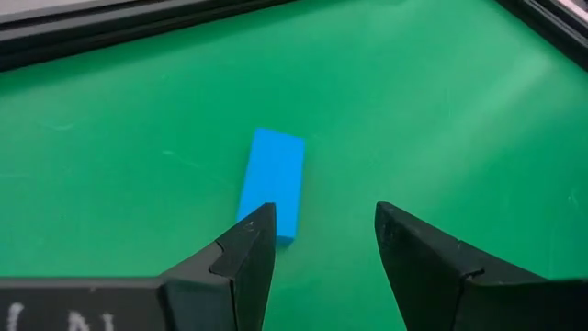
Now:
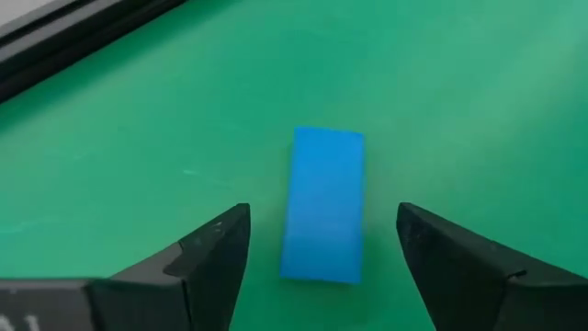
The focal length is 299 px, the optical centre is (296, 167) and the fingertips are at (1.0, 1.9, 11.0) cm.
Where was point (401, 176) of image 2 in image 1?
[331, 178]
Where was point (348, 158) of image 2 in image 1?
[294, 155]
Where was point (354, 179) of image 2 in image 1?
[297, 170]
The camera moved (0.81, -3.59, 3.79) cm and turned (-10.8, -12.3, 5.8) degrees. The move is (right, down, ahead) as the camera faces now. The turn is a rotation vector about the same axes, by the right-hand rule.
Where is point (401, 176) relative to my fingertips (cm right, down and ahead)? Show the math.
Match in image 1: (331, 178)
Lens distortion: small
With the camera's turn undone = (331, 178) rotated by (10.8, 12.3, -5.8) degrees = (398, 113)
Parallax in y = 113 - 176 = -63 px
Pixels from centre = 113 - 167 = -54 px
Depth = (focal length * move down - pixels from centre * move ahead) / parallax = (299 * (-3.59) - (-54) * 3.79) / (-63) = (-1073.41 - (-204.66)) / (-63) = -868.75 / (-63) = 13.8 cm
Right of the camera = (x - centre x) * depth / focal length = (401 - 296) * 13.8 / 299 = 4.8 cm
Down from the camera = (y - centre y) * depth / focal length = (176 - 167) * 13.8 / 299 = 0.4 cm
Offset = (right, down, depth) - fingertips = (4.8, 0.4, 13.8) - (1.0, 1.9, 11.0) = (3.8, -1.5, 2.8) cm
If I closed now, would that point be between the fingertips? no
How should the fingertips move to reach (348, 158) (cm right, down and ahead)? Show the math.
Match in image 1: (294, 155)
Lens distortion: small
With the camera's turn undone = (294, 155) rotated by (10.8, 12.3, -5.8) degrees = (356, 93)
Parallax in y = 93 - 158 = -65 px
Pixels from centre = 93 - 167 = -74 px
Depth = (focal length * move down - pixels from centre * move ahead) / parallax = (299 * (-3.59) - (-74) * 3.79) / (-65) = (-1073.41 - (-280.46)) / (-65) = -792.95 / (-65) = 12.2 cm
Right of the camera = (x - centre x) * depth / focal length = (348 - 296) * 12.2 / 299 = 2.1 cm
Down from the camera = (y - centre y) * depth / focal length = (158 - 167) * 12.2 / 299 = -0.4 cm
Offset = (right, down, depth) - fingertips = (2.1, -0.4, 12.2) - (1.0, 1.9, 11.0) = (1.1, -2.3, 1.2) cm
If I closed now, would that point be between the fingertips? no
